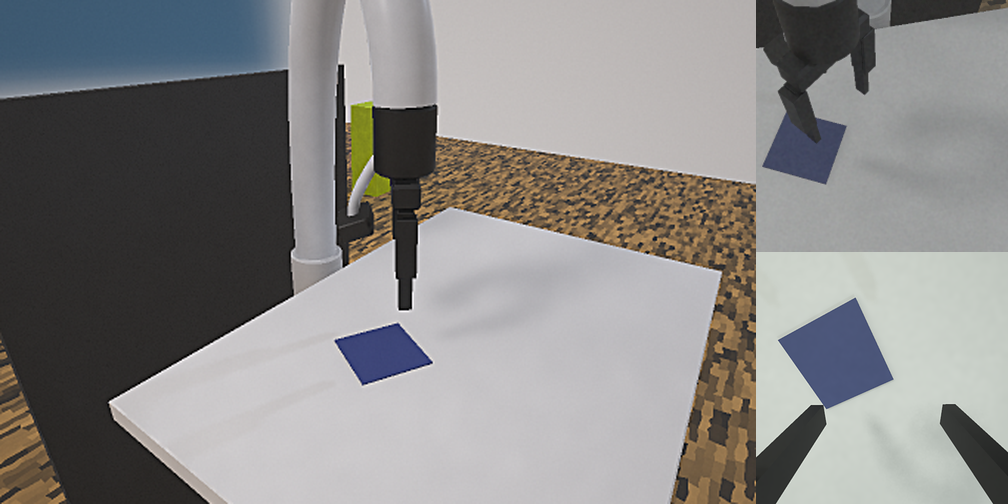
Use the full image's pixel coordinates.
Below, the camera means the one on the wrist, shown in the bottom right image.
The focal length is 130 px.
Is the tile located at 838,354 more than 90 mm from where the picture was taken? yes
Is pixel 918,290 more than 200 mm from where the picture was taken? no
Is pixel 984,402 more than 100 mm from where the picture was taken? yes
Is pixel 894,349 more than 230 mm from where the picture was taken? no
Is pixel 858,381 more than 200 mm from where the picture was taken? no
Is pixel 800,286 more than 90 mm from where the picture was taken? yes
